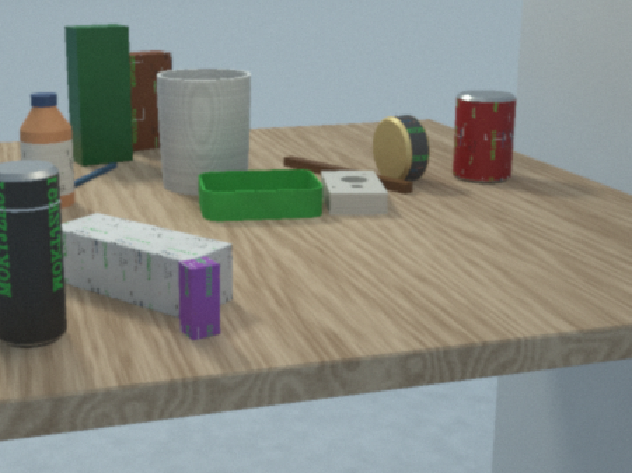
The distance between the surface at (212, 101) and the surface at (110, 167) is 226 mm.
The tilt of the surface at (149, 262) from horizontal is 90°.
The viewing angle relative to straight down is 73°.
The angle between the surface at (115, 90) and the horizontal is 90°.
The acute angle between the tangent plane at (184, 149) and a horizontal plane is 88°.
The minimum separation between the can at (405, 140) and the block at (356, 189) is 39 mm.
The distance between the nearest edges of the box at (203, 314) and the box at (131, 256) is 15 mm.
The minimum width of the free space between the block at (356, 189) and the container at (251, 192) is 7 mm.
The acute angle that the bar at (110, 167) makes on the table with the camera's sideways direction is 76°.
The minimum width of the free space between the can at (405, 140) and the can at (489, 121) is 52 mm.
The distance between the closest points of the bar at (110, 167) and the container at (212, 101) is 96 mm.
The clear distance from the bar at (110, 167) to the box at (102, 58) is 21 mm.
